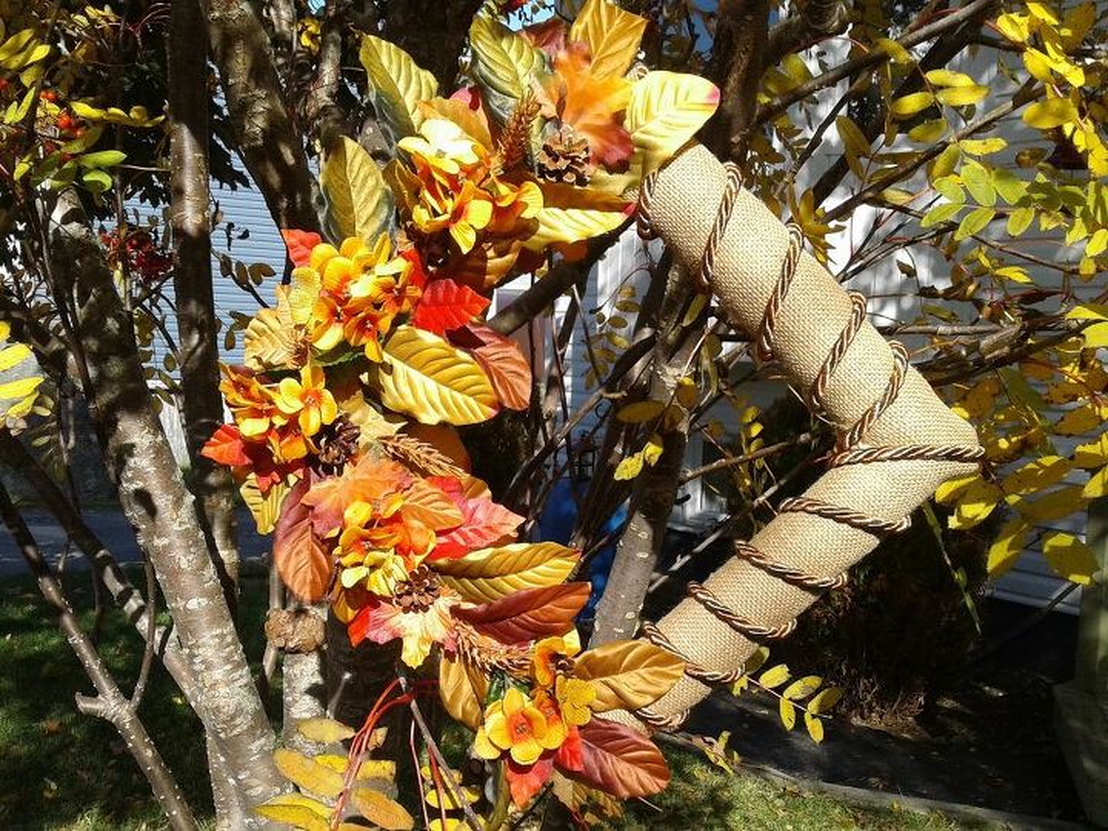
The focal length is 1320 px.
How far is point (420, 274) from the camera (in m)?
0.99
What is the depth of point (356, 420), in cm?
99.0
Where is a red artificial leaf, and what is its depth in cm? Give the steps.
Pixel: (528, 613)
Endpoints: (454, 616), (587, 600)
Apparent span = sqrt((587 - 454)^2 + (616 - 600)^2) = 134 px
Actual span ≈ 9.5 cm
Distance = focal length * actual span / apparent span = 1320 * 9.5 / 134 = 93.6 cm
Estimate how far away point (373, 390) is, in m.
1.00
